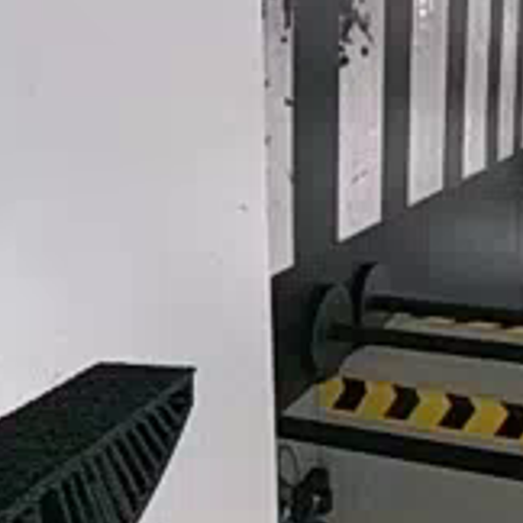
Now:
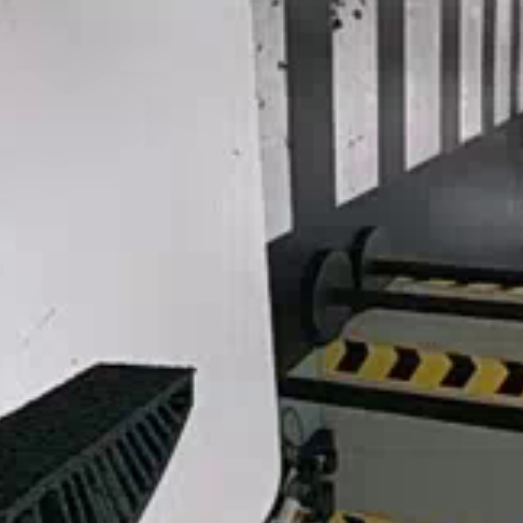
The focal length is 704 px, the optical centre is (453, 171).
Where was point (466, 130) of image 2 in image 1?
[469, 166]
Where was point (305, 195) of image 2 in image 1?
[307, 231]
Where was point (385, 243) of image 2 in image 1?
[386, 280]
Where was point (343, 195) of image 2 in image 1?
[345, 230]
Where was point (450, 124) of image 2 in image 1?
[453, 159]
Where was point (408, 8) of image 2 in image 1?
[414, 45]
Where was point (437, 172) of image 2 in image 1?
[439, 208]
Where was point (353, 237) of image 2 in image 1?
[354, 273]
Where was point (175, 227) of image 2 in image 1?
[182, 287]
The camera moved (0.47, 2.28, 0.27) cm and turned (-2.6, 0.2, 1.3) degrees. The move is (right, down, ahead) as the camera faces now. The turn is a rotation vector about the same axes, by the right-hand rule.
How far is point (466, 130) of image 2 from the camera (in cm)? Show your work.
Same point in image 1: (469, 166)
Lens distortion: small
Without the rotation = (469, 166) rotated by (2.6, -0.2, -1.3) degrees = (466, 134)
Shift in y = 134 - 130 = 4 px, too small to triangulate
Estimated depth ≈ 424.5 cm
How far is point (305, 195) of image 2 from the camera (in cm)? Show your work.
Same point in image 1: (307, 231)
Lens distortion: small
Without the rotation = (307, 231) rotated by (2.6, -0.2, -1.3) degrees = (306, 202)
Shift in y = 202 - 195 = 7 px, too small to triangulate
Estimated depth ≈ 226.0 cm
